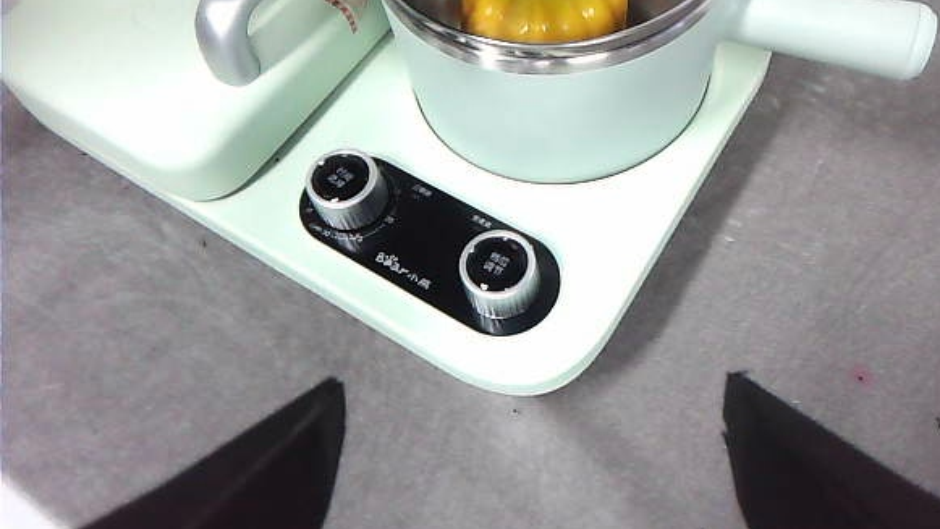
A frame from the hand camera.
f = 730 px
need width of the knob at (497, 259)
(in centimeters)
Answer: Looks like 3.3 centimeters.
